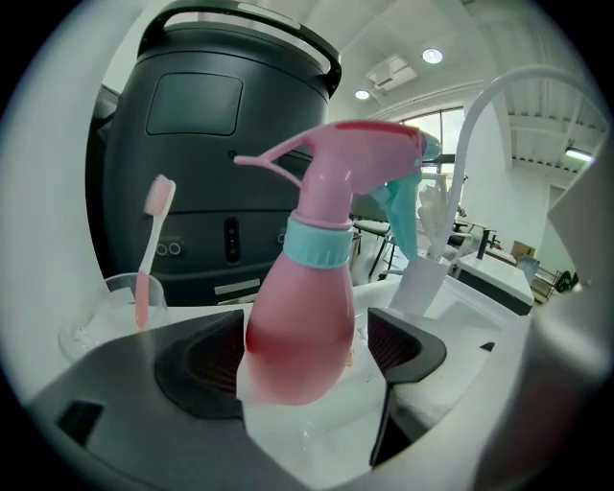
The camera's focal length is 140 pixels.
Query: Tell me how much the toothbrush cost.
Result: I can't tell its price from a photo.
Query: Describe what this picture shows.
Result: A fisheye view shows a black gripper around a pink spray bottle with a light blue collar, with a toothbrush in a clear cup to the left, a large dark machine behind, and a bright white room in the background.
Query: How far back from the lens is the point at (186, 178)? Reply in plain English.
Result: The image puts the point at (186, 178) at a depth of 19.0 centimetres.
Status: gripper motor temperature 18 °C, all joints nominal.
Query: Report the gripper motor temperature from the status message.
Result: The gripper motor temperature is 18 °C.
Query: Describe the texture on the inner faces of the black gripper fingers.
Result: The inner faces of the black gripper fingers look ridged.
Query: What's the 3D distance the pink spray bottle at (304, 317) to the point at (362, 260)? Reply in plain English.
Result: The distance separating the pink spray bottle at (304, 317) and the point at (362, 260) is roughly 168.1 centimetres.
